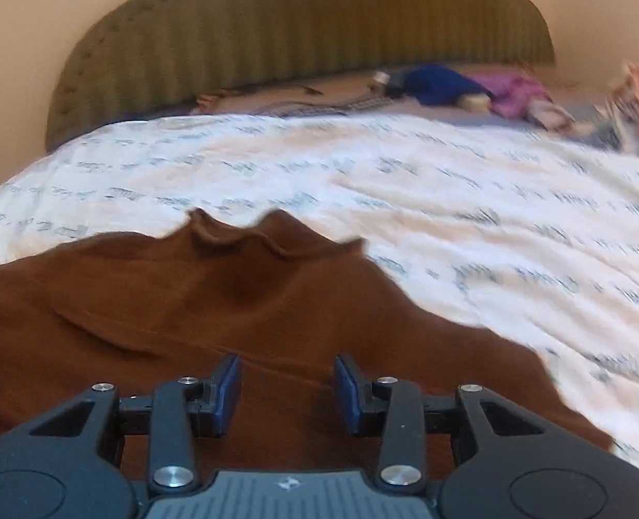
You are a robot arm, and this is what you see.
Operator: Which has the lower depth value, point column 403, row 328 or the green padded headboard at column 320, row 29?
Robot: Looking at point column 403, row 328 and the green padded headboard at column 320, row 29, the camera sits closer to point column 403, row 328.
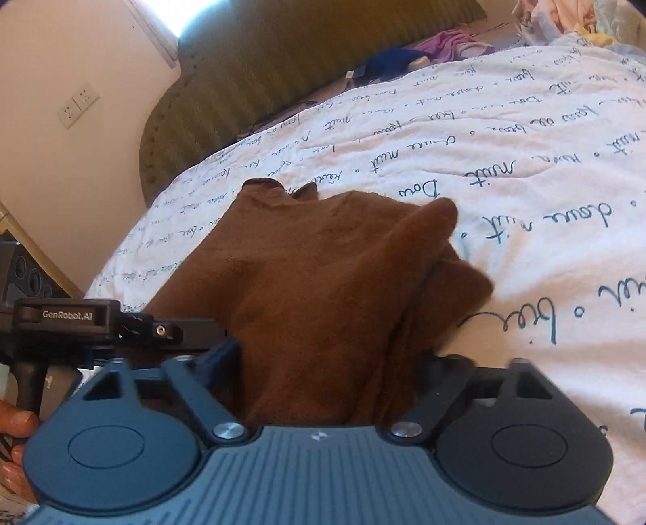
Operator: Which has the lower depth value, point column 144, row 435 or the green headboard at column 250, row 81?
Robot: Looking at point column 144, row 435 and the green headboard at column 250, row 81, the camera sits closer to point column 144, row 435.
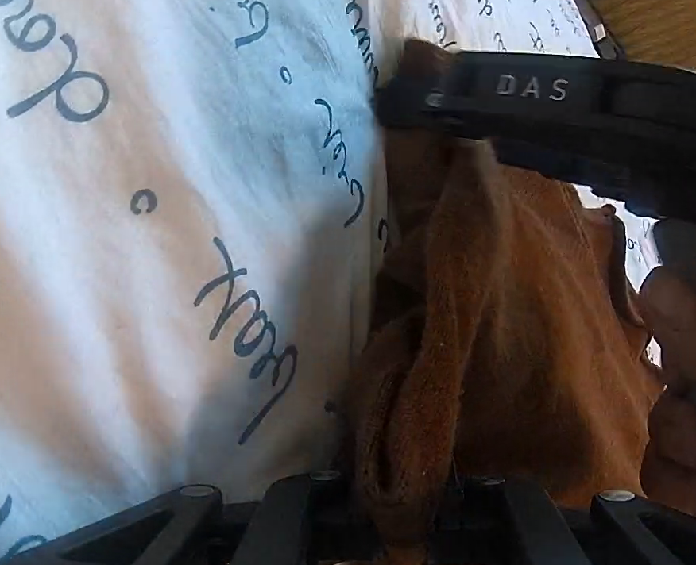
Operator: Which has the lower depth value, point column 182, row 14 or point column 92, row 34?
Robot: Looking at point column 182, row 14 and point column 92, row 34, the camera sits closer to point column 92, row 34.
